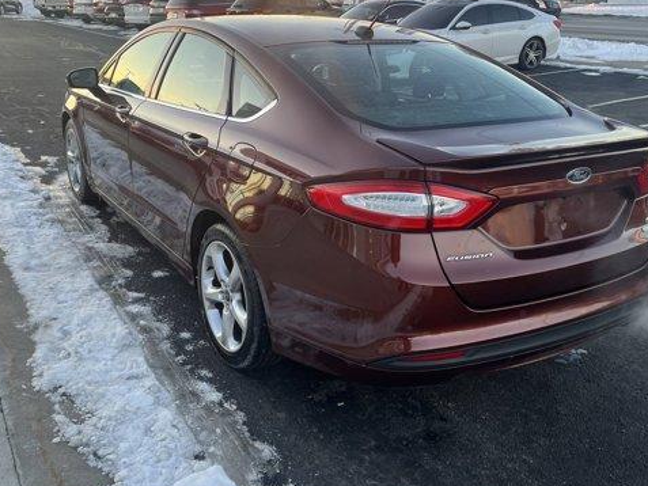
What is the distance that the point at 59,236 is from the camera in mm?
4904

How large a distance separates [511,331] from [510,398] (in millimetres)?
750

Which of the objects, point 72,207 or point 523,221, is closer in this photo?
point 523,221

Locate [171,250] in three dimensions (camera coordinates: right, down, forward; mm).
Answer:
(-846, 41, 3798)

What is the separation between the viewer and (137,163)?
13.5ft

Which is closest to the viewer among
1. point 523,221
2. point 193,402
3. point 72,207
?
point 523,221

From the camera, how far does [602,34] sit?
26584 mm

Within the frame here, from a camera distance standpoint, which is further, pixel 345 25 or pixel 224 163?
pixel 345 25

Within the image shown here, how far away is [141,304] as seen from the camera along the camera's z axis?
12.9ft

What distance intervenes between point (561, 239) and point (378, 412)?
3.56 feet

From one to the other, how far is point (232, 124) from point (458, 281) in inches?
53.1

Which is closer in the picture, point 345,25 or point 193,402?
point 193,402

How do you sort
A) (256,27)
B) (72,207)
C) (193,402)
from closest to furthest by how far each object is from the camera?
(193,402) → (256,27) → (72,207)

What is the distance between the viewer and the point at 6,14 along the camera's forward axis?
159 ft

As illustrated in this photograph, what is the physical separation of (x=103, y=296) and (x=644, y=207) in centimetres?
286

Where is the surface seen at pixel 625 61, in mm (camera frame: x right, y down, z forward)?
(7200, -4335, 16627)

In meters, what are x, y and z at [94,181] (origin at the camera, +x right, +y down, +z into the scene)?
(-1.74, -0.47, 5.15)

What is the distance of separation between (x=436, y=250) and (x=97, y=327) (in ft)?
6.66

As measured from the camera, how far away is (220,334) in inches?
133

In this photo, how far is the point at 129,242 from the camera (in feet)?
16.1

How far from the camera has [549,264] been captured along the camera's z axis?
2569mm

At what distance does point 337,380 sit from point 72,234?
2660mm

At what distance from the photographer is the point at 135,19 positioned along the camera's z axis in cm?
2648
